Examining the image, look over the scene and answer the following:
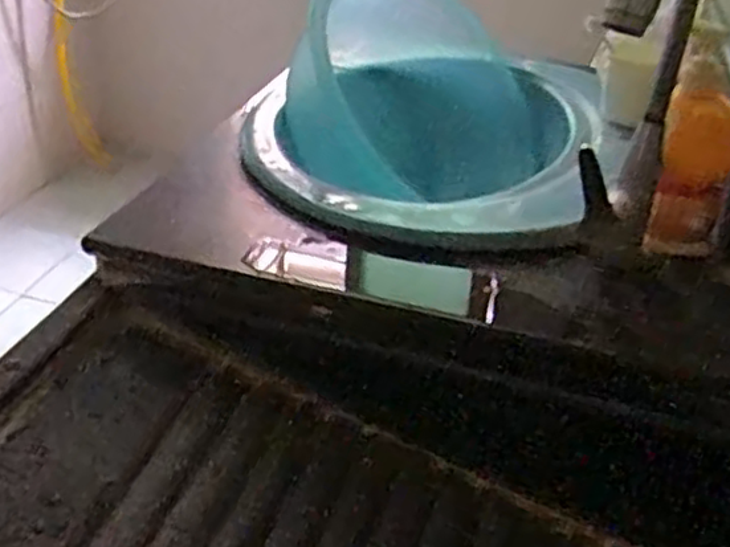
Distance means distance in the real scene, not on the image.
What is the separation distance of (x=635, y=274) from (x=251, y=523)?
1.111 feet

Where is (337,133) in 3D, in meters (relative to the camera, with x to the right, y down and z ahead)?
(-0.034, -0.173, 1.030)

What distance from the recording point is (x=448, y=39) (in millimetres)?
1044

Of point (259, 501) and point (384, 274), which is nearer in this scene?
point (259, 501)

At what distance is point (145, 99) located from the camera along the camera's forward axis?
2.212m

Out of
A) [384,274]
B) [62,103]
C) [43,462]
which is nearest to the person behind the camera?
[43,462]

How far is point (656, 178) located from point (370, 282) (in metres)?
0.246

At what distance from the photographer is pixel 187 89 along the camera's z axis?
223.7 cm

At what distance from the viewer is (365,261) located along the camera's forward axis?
2.388 feet

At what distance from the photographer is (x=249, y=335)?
67.8 centimetres

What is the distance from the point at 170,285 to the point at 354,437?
19.0 centimetres

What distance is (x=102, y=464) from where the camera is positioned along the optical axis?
59.3 centimetres

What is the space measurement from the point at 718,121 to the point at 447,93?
0.451m

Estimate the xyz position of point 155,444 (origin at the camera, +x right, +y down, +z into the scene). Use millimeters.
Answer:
(-151, 122, 617)

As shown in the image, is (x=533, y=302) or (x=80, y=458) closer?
(x=80, y=458)

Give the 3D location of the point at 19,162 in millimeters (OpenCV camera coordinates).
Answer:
(-886, -285, 2114)

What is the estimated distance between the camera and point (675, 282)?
0.655 metres

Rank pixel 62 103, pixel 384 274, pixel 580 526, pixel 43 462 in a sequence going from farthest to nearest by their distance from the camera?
pixel 62 103
pixel 384 274
pixel 580 526
pixel 43 462

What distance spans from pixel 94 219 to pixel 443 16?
140.8 centimetres

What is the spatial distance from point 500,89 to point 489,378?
506mm

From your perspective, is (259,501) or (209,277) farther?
(209,277)

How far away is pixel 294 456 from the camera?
2.112 ft

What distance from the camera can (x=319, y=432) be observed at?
2.163 ft
